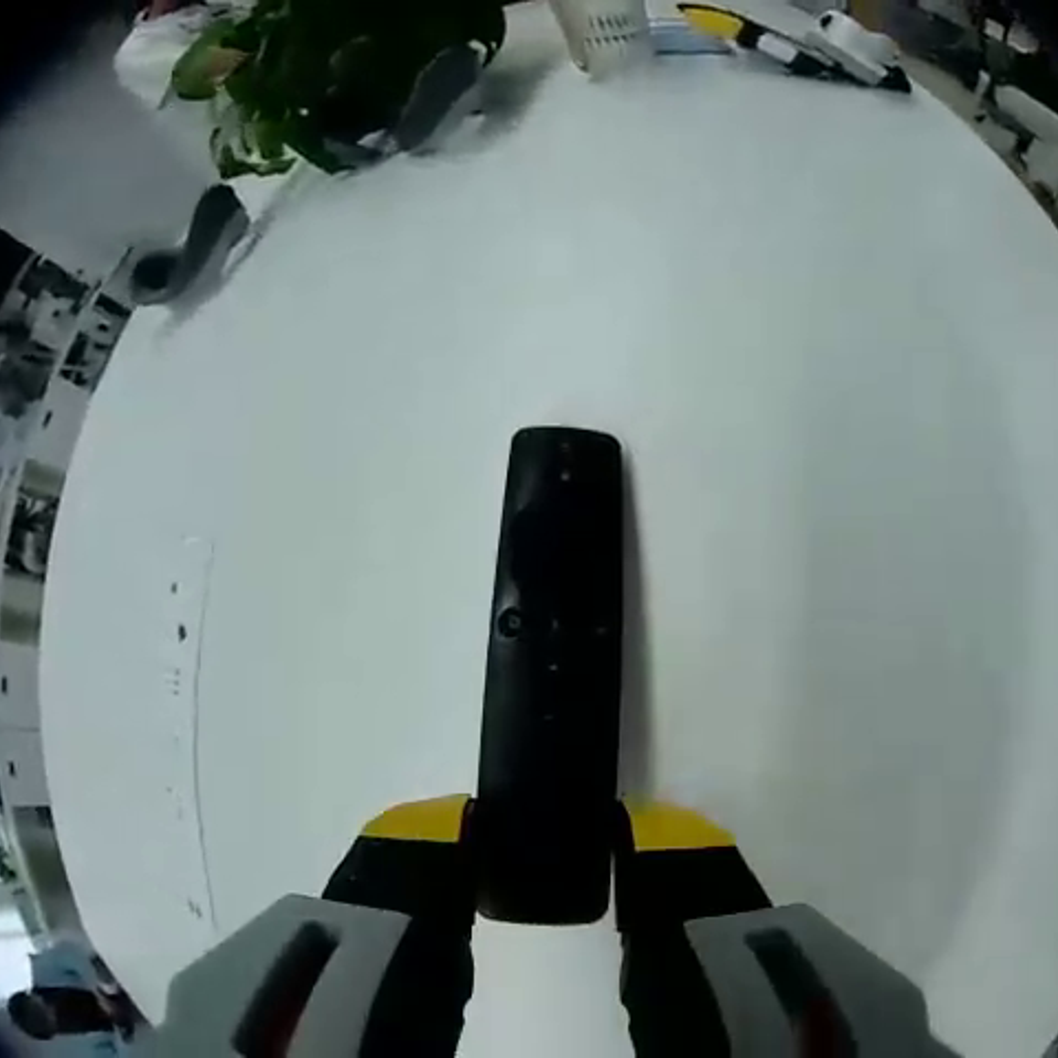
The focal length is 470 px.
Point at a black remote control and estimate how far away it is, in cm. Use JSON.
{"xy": [547, 787], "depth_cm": 10.6}
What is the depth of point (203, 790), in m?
0.196
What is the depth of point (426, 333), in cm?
20.2
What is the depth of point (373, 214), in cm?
24.9
